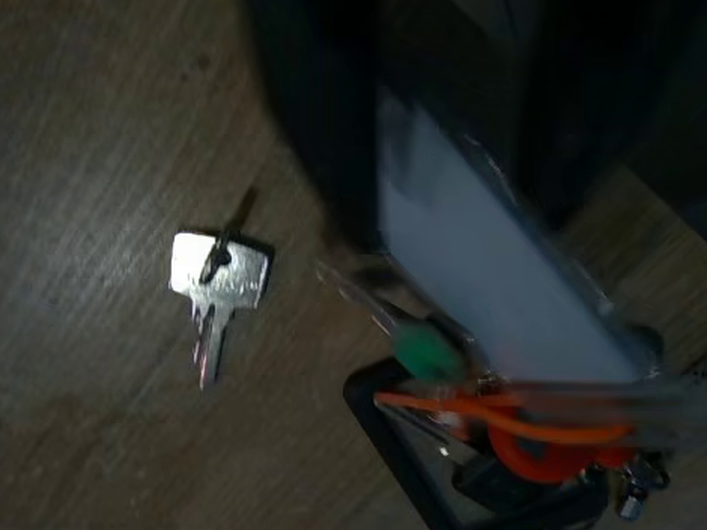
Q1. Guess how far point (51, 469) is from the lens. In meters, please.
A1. 0.197 m.

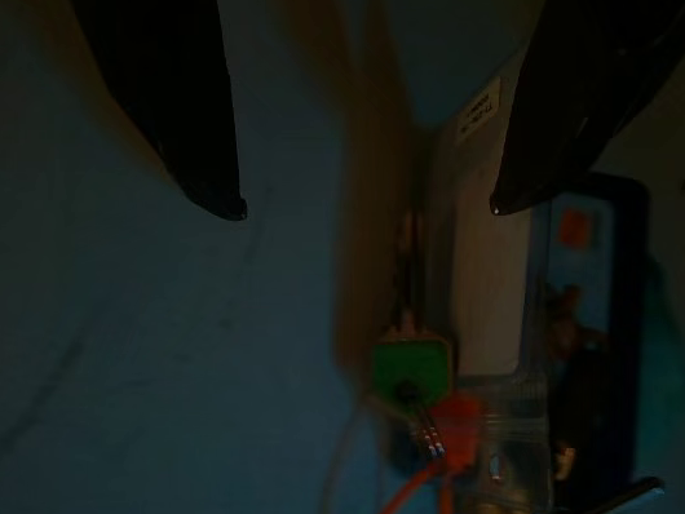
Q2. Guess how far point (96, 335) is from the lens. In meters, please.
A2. 0.146 m.

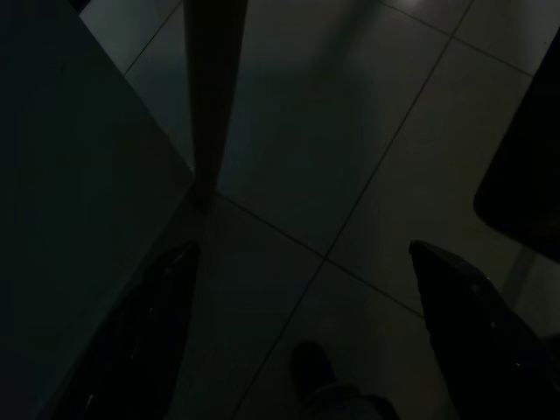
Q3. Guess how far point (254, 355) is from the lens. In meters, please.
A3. 0.640 m.

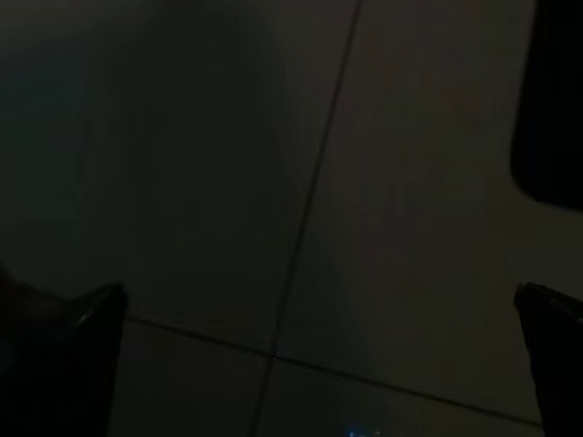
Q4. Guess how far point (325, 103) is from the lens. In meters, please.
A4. 0.745 m.

